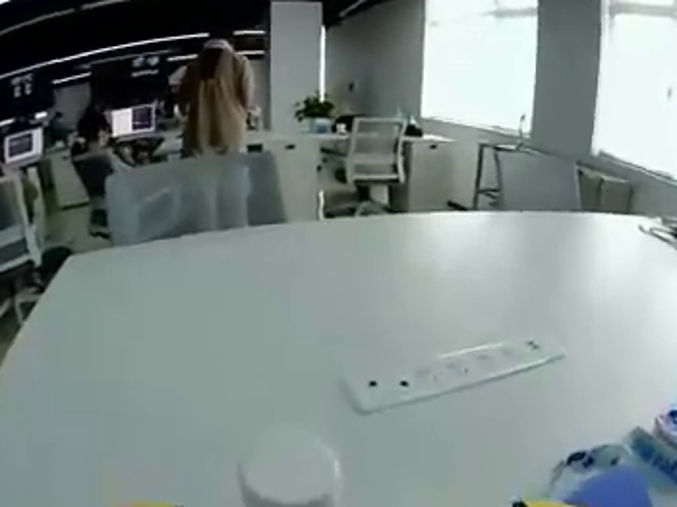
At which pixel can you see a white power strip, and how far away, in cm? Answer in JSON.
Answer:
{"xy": [453, 372], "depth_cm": 42.5}

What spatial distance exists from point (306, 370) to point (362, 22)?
6.207 m

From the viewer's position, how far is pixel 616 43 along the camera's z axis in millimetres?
2044

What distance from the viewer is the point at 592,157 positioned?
7.901ft

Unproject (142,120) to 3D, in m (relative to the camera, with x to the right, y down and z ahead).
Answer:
(-1.525, -1.102, 2.849)

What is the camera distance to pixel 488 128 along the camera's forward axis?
11.376ft

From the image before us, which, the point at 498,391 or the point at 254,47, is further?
the point at 254,47

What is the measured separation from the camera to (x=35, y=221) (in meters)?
1.905

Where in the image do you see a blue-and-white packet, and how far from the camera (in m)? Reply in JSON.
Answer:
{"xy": [619, 484], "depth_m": 0.249}

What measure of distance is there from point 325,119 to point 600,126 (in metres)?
2.271

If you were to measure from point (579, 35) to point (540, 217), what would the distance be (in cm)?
223.8

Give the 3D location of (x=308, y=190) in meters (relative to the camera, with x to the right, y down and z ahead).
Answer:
(-0.235, -0.501, 3.205)

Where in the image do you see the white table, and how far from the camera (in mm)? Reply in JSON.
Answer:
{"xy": [221, 333], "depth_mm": 494}

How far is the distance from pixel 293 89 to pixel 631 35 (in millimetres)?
4251

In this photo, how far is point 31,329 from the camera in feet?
1.616

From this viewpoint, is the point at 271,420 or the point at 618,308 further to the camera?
the point at 618,308

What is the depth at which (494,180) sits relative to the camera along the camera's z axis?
3.286 meters

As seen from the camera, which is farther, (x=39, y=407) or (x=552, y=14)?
(x=552, y=14)

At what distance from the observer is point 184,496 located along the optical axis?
26.6cm

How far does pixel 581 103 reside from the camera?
242.3 cm
